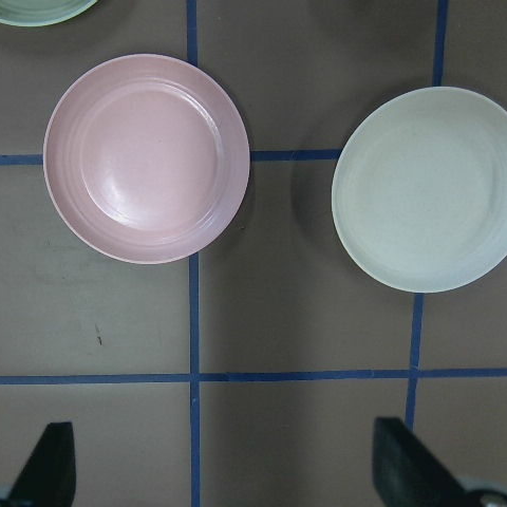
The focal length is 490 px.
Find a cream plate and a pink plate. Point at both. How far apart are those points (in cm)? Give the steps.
Cream plate: at (428, 189), depth ≈ 49.9 cm
Pink plate: at (145, 158), depth ≈ 50.1 cm
Offset across the image ≈ 28.8 cm
Depth offset = 50.1 − 49.9 = 0.2 cm
Total distance = √(offset across the image² + depth offset²) = √(28.8² + 0.2²) = 28.8 cm
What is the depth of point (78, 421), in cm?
56.5
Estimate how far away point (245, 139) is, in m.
0.489
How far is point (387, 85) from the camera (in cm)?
48.5
